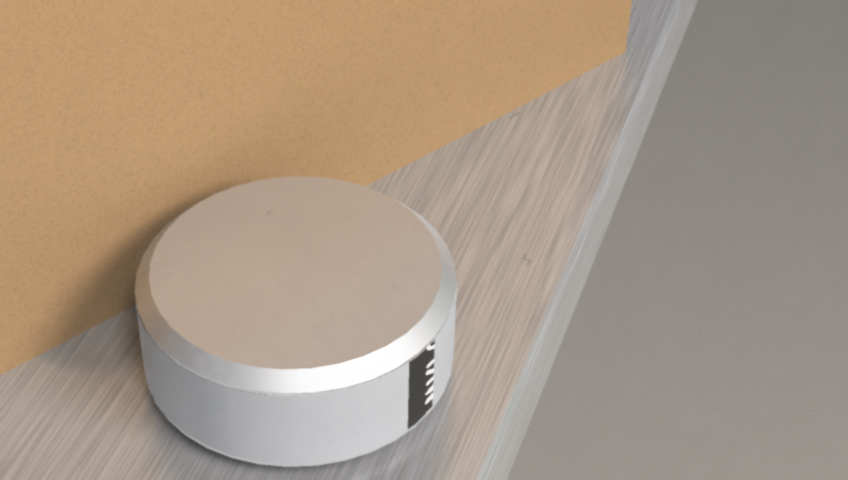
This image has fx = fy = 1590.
[INFO] pixel <82, 2> distance to camera: 39 centimetres.
[INFO] the can at <297, 320> depth: 40 centimetres.
[INFO] pixel <637, 165> z-depth: 174 centimetres.
[INFO] distance from the can at <297, 320> to pixel <443, 126>: 13 centimetres.
[INFO] pixel <254, 126> distance to camera: 45 centimetres.
[INFO] pixel <664, 305> or pixel <211, 210> farther away: Pixel <664, 305>.
[INFO] pixel <339, 421> depth value: 40 centimetres.
[INFO] camera-to-pixel <443, 126> distance: 51 centimetres.
